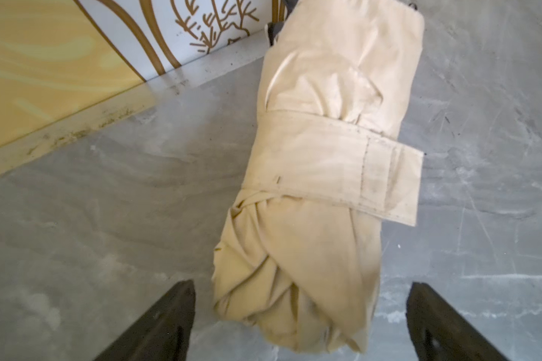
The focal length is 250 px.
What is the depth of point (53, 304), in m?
0.12
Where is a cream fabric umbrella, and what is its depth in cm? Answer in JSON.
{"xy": [332, 176], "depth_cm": 9.2}
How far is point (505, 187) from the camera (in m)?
0.16
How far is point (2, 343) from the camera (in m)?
0.11
